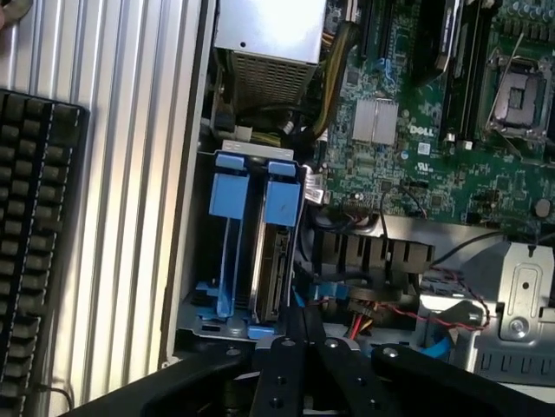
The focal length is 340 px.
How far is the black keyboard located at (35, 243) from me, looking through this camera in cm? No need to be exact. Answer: 32 centimeters
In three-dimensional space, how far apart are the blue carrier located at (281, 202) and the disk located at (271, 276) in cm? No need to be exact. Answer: 5 centimeters
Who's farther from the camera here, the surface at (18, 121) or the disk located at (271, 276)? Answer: the surface at (18, 121)
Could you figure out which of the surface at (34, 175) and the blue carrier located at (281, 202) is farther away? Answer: the surface at (34, 175)
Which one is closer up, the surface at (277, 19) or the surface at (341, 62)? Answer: the surface at (277, 19)
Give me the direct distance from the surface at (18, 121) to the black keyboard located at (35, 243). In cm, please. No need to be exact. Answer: 11 centimeters
